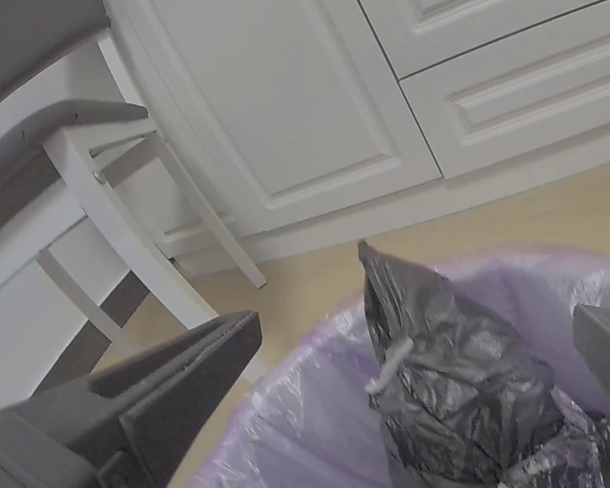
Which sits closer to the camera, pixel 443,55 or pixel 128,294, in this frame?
Pixel 443,55 is in front.
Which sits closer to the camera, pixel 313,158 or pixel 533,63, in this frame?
Pixel 533,63 is in front.
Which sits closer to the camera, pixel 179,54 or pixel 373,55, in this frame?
Pixel 373,55 is in front.
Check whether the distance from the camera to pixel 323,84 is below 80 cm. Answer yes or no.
yes
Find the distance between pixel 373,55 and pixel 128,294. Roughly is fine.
Approximately 102 cm.
